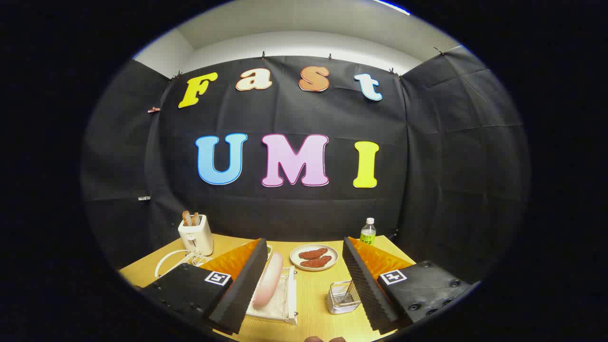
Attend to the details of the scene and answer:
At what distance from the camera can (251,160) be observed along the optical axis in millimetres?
753

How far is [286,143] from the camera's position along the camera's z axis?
0.770m

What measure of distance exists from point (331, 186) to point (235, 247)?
0.604 meters

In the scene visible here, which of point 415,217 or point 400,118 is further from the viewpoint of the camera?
point 400,118

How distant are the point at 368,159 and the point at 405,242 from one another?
697 millimetres

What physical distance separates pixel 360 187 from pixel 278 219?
19.43 inches

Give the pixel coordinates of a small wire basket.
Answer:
(343,298)

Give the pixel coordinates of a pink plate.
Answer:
(267,281)

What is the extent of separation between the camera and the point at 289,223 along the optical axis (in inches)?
30.94

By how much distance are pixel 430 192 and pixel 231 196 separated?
114.8 centimetres

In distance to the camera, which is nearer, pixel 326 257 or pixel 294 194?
pixel 326 257

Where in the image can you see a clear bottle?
(367, 232)

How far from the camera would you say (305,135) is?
0.785 meters

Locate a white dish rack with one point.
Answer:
(282,304)

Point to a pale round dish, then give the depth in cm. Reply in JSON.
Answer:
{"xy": [314, 257], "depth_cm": 54.1}

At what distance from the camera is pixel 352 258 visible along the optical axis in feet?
0.351

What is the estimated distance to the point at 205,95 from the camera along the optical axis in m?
0.686

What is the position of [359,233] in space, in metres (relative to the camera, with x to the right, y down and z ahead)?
(0.311, 0.387, 0.846)

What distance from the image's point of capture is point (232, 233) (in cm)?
76.1

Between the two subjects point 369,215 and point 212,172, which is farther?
point 369,215

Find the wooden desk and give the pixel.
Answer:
(313,294)

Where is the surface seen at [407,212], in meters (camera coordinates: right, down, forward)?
(0.666, 0.269, 0.863)

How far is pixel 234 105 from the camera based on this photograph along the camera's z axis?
0.719 metres
